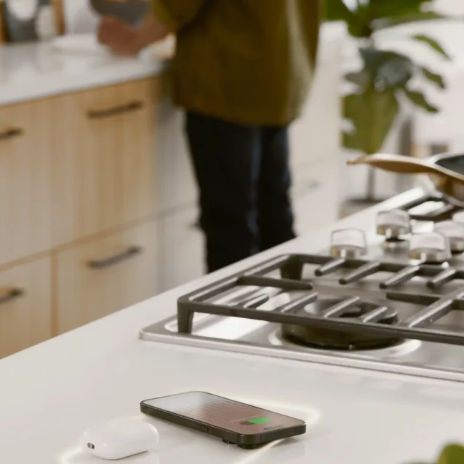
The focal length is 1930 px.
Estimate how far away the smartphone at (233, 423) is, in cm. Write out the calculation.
Opposite edges: (150, 399), (287, 437)
Actual size parallel to the image plane ≈ 14.9 cm
Size in the image = sqrt((287 - 150)^2 + (437 - 399)^2) = 142 px
Depth = focal length * actual size / size in the image = 1930 * 14.9 / 142 = 202.5 cm
